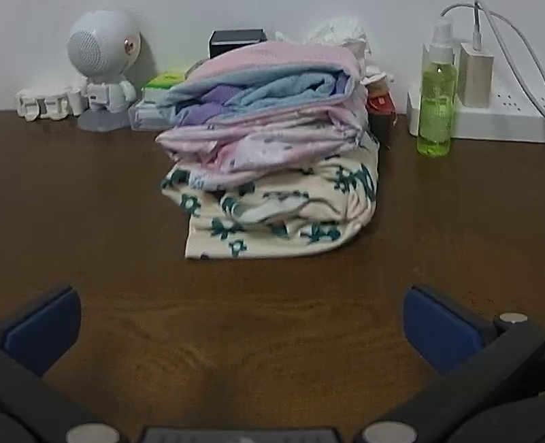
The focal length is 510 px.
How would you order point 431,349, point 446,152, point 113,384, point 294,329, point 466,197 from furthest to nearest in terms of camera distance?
point 446,152 → point 466,197 → point 294,329 → point 113,384 → point 431,349

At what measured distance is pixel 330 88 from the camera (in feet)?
1.006

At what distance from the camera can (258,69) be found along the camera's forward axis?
0.316 metres

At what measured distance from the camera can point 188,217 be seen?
38.9 cm

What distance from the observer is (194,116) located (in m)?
0.331

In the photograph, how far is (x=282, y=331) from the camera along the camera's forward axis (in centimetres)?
28.5

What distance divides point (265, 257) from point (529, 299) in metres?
0.179

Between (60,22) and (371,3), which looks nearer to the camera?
(371,3)

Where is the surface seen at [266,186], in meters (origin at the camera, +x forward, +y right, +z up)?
(0.340, -0.004, 0.023)

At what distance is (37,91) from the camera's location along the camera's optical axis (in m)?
0.603

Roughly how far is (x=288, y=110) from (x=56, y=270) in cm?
19.4

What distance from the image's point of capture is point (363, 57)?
46.6cm

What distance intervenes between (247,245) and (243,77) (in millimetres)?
112

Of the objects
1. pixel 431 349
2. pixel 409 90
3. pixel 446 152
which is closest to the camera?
pixel 431 349

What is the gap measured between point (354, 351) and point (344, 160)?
0.125 m

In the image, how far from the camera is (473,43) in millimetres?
470

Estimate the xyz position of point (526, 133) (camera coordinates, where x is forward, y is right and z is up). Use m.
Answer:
(0.475, 0.267, 0.086)

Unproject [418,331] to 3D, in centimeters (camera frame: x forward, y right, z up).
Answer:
(13.1, 4.0, -3.0)

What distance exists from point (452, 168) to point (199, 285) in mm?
256

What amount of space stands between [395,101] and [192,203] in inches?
11.41

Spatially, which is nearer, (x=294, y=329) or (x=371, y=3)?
(x=294, y=329)

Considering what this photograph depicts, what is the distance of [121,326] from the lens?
28.9cm
